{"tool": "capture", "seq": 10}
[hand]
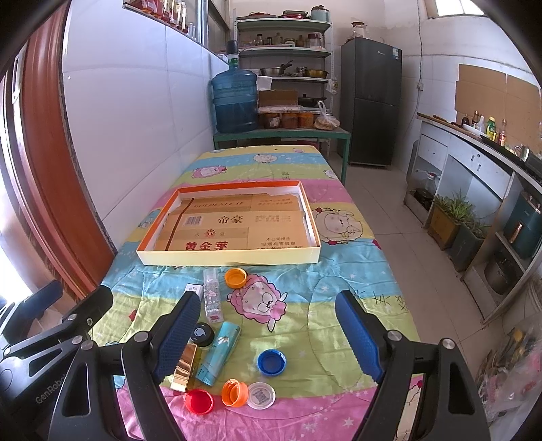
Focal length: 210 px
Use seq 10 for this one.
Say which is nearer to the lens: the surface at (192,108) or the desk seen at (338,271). From the camera's viewpoint, the closer of the surface at (192,108) and the desk seen at (338,271) is the desk seen at (338,271).
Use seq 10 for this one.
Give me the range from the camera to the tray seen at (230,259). The distance between the camera and the tray seen at (230,259) comes out to 12.1 inches.
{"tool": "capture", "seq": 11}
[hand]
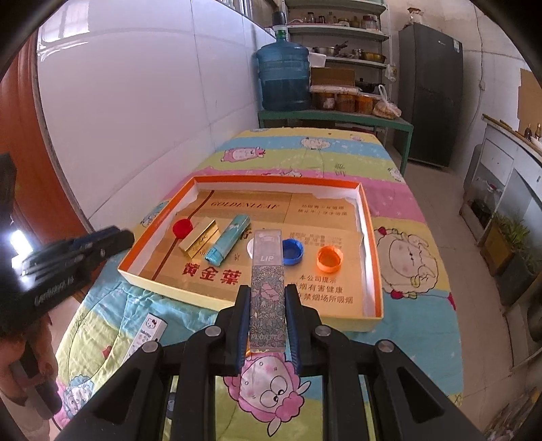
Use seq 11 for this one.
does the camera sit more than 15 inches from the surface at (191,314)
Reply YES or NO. NO
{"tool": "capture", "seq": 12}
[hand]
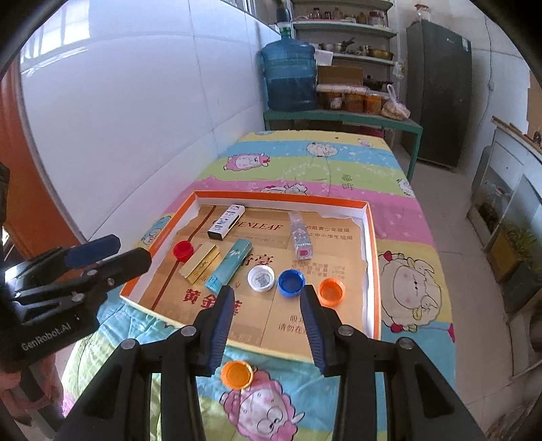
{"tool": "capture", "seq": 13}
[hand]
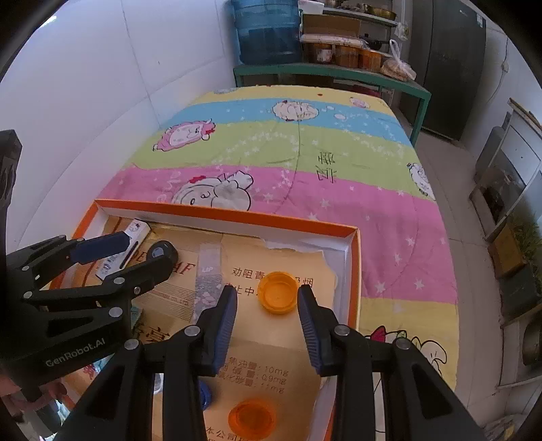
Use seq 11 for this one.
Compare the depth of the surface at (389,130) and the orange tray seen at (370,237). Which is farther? Between the surface at (389,130) and the orange tray seen at (370,237), the greater distance from the camera belongs to the surface at (389,130).
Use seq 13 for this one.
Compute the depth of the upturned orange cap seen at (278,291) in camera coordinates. From where the picture was taken, the upturned orange cap seen at (278,291) is about 5.9 inches away.
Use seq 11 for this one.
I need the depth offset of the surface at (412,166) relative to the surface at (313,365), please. Behind the surface at (313,365), at a greater camera distance, sits the surface at (412,166), by 59.2 inches.
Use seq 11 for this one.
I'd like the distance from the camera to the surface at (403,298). From where the picture was taken, the surface at (403,298) is about 7.5 inches away.
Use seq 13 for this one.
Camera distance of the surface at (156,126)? The camera sees the surface at (156,126) at a depth of 14.6 inches.
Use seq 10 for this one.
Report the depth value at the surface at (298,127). The z-distance from the camera to the surface at (298,127) is 44.7 inches.
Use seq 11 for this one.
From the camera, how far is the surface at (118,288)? The surface at (118,288) sits 9.0 inches from the camera.
